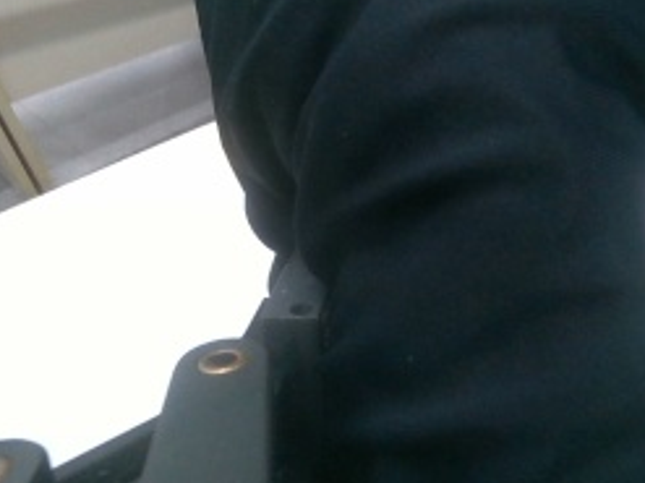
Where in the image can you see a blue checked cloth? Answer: No blue checked cloth in view, so I can't say.
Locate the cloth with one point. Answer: (471, 152)
